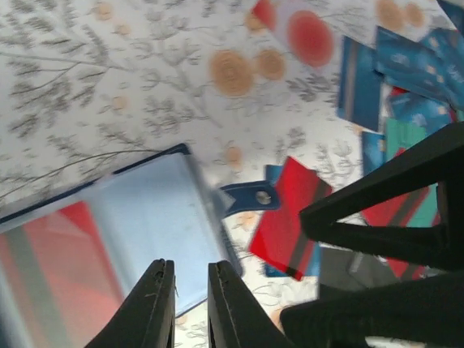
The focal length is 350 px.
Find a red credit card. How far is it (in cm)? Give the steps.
Location: (281, 244)
Endpoints: (273, 266), (314, 172)
Size in pixels = √((314 - 273)² + (266 - 172)²) = 103 px
Physical size ≈ 8.5 cm
Distance = focal length × physical size / size in pixels = 350 × 8.5 / 103 = 28.9 cm
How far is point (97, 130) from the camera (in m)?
0.23
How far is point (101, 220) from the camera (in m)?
0.22
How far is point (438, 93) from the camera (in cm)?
36.8
